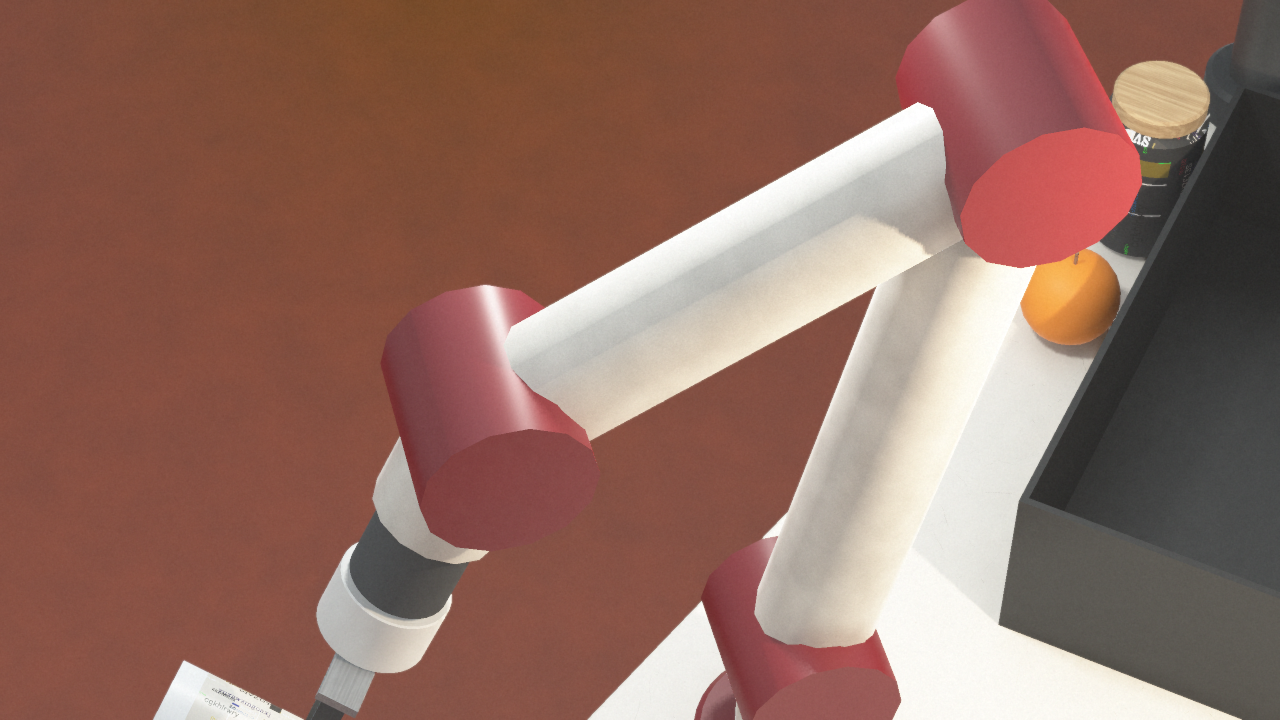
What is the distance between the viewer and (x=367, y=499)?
9.001 feet

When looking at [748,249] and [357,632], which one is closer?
[748,249]

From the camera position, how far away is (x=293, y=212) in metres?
2.992

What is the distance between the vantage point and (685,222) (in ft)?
9.802

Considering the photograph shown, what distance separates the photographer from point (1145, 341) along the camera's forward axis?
1.935m

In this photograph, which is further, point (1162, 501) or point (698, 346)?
point (1162, 501)

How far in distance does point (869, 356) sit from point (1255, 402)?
0.535 meters

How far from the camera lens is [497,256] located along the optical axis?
2953mm

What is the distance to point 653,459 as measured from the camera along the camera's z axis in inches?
109.41

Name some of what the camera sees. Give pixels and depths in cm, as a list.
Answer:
- jar (1162, 143): 193.2 cm

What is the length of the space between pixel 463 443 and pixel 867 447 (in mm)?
228

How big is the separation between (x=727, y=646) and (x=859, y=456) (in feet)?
0.609

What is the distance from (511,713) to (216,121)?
81.5 cm

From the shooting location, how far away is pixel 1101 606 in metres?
1.749

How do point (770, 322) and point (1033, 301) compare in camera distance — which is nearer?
point (770, 322)

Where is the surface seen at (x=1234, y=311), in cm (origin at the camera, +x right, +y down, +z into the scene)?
(39.8, -3.2, 197.9)

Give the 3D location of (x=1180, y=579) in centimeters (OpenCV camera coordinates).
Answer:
(31.1, 12.6, 170.0)

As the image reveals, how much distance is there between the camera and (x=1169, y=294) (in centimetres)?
196.3
